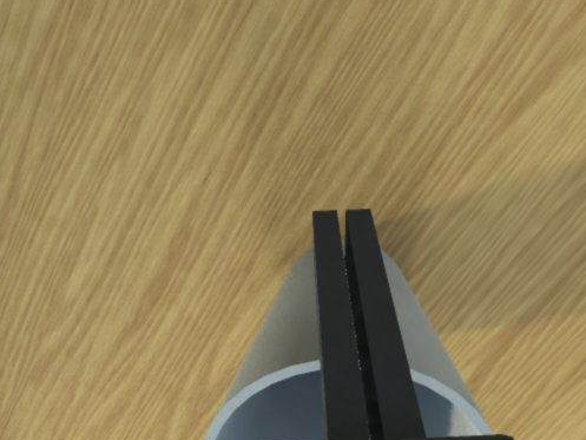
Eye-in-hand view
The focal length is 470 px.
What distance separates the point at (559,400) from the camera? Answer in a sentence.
Seen from the camera, the point at (559,400) lies at a depth of 24.6 cm.
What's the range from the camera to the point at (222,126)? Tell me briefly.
The depth at the point at (222,126) is 20.9 cm.
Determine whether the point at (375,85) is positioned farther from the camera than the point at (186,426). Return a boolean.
False
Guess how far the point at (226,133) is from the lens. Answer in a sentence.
Relative to the camera, the point at (226,133) sits at a depth of 21.0 cm.
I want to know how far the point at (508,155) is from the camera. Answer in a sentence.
The estimated depth of the point at (508,155) from the camera is 20.2 cm.
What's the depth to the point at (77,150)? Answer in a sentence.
The camera sees the point at (77,150) at a depth of 22.0 cm.
